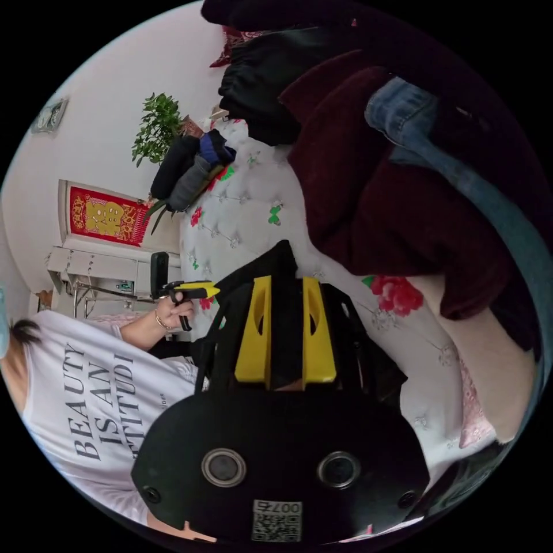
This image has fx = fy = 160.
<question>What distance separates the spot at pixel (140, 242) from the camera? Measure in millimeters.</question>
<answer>About 1704 millimeters</answer>
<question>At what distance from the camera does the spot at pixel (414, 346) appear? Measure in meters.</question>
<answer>About 0.165 meters</answer>
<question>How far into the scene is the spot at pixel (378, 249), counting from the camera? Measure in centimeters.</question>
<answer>About 15.9 centimeters</answer>
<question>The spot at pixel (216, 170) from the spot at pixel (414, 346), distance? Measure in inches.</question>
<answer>About 28.5 inches</answer>
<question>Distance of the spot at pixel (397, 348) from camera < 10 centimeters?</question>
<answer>No</answer>
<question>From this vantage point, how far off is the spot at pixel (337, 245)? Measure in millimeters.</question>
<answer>About 219 millimeters</answer>
